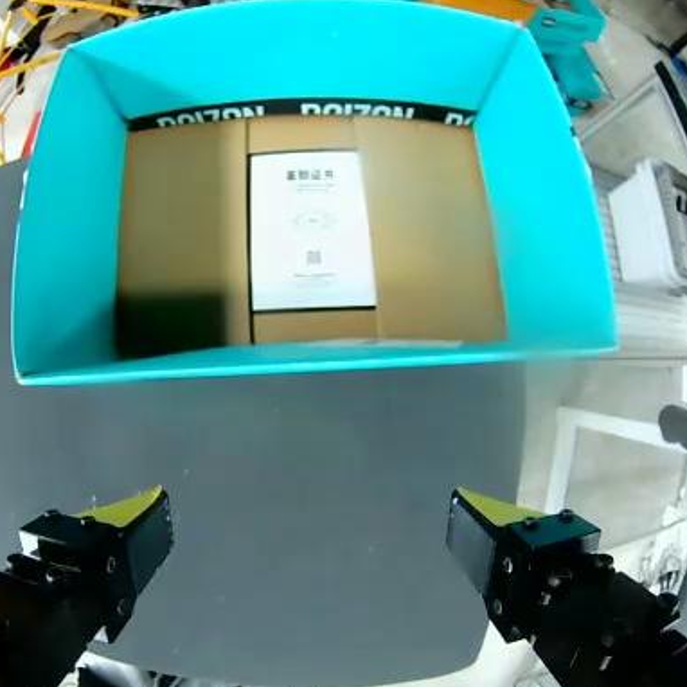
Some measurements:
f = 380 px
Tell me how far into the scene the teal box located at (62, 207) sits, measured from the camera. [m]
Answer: The teal box located at (62, 207) sits about 0.235 meters away.
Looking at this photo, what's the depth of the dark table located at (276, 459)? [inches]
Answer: I'd say 13.7 inches.
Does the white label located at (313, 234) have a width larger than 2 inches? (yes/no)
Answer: yes
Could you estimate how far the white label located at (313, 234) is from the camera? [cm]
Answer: Estimated at 34.6 centimeters.
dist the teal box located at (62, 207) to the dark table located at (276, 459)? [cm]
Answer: It comes to 29.3 centimeters.
